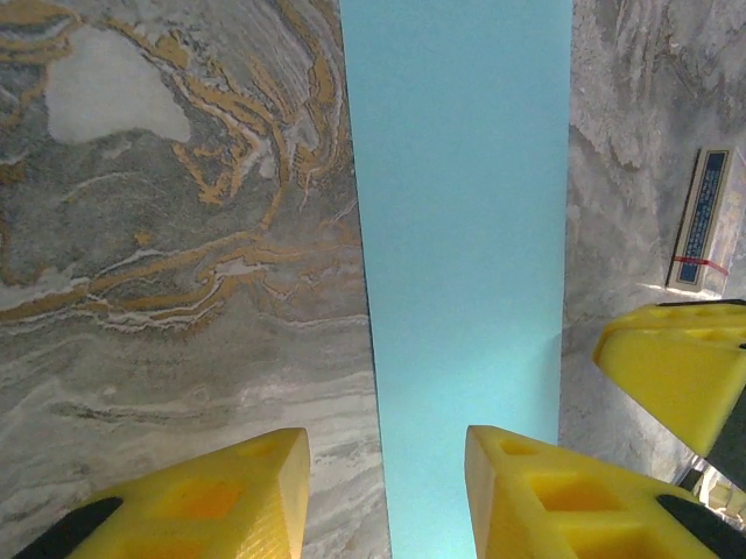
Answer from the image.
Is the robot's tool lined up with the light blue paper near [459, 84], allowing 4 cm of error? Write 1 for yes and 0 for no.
0
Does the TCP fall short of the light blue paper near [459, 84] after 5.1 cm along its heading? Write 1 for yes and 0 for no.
1
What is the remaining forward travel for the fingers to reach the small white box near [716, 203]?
19.3 cm
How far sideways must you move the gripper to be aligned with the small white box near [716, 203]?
Right 19.5 cm
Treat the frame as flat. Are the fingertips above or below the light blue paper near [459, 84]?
Below
